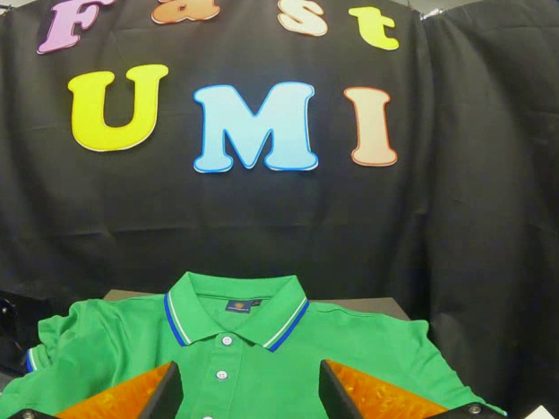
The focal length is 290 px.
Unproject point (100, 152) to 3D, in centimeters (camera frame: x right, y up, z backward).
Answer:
(-52.2, 21.2, -74.7)

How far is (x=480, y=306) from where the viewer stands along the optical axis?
0.626m

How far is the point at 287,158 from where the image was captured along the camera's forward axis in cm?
83.4

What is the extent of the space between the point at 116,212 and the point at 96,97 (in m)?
0.431

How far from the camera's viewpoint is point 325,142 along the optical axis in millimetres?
838

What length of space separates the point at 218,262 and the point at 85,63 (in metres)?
0.883

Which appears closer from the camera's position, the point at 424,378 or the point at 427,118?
the point at 424,378

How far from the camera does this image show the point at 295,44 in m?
0.799

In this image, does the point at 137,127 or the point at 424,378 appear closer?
the point at 424,378

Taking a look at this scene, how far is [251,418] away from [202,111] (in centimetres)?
84.4

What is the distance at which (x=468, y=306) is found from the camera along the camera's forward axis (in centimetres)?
66.7

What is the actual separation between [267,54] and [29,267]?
106.6 centimetres

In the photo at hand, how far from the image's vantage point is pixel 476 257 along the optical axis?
67.3 cm

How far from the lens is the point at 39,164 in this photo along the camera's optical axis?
26.38 inches

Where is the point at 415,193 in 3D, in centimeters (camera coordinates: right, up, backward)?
(43.4, 6.8, -87.1)

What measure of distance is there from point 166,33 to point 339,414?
1078 millimetres

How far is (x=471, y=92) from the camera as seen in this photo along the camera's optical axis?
68.0cm

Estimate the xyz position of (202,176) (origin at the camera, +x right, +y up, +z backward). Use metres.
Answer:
(-0.217, 0.111, -0.819)

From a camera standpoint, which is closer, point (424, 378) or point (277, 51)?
point (424, 378)

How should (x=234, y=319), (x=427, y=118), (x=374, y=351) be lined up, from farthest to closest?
(x=427, y=118)
(x=234, y=319)
(x=374, y=351)

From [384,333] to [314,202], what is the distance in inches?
24.70

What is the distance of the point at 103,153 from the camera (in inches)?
29.48

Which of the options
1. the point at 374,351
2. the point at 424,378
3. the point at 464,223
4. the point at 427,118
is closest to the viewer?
the point at 424,378
